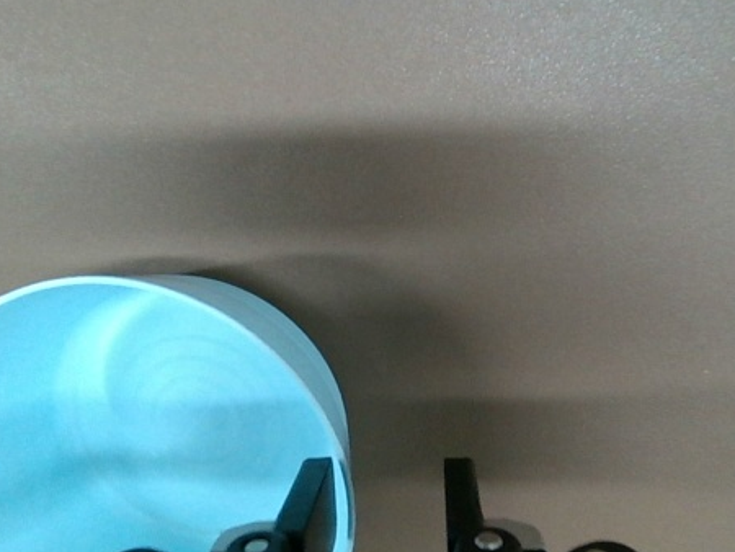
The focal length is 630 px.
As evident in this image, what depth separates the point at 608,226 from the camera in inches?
6.86

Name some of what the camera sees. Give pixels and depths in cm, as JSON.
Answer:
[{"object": "blue bowl", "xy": [100, 448], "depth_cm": 22.5}]

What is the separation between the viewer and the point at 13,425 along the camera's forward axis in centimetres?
20.4

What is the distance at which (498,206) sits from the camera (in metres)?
0.18

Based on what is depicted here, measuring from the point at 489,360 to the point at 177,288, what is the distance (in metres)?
0.09

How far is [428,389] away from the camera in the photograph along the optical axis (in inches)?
7.80

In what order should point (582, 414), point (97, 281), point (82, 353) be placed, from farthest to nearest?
1. point (82, 353)
2. point (582, 414)
3. point (97, 281)

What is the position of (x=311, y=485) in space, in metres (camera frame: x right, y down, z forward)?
(-0.013, 0.049, 0.151)

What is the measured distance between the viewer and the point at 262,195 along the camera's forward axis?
19.1 cm

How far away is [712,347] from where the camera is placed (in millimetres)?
177

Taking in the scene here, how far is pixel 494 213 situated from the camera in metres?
0.18

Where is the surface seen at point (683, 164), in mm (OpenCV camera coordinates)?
(87, -31, 166)

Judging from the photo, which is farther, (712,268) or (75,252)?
(75,252)

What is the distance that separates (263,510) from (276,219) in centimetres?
10.2

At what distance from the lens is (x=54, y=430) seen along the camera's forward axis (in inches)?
8.53

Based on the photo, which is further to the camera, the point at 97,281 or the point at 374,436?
the point at 374,436

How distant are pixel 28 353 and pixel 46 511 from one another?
5.4 centimetres

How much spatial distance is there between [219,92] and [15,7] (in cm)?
6.4
